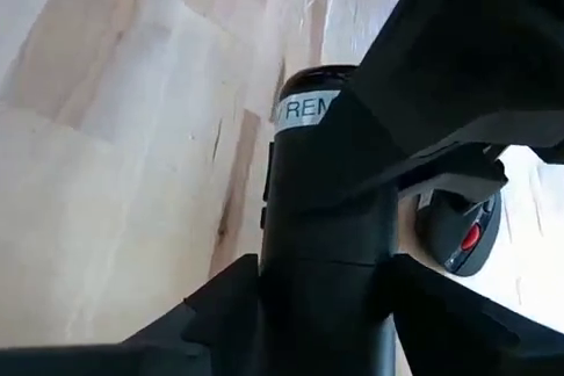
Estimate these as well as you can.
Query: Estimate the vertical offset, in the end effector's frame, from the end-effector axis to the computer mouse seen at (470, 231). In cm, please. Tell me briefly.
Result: Go 4.0cm down.
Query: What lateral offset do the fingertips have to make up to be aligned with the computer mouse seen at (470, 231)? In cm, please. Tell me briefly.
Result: About 9.7cm right, I think.
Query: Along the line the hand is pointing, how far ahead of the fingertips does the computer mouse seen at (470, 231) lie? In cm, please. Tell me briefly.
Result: The computer mouse seen at (470, 231): 11.6cm.
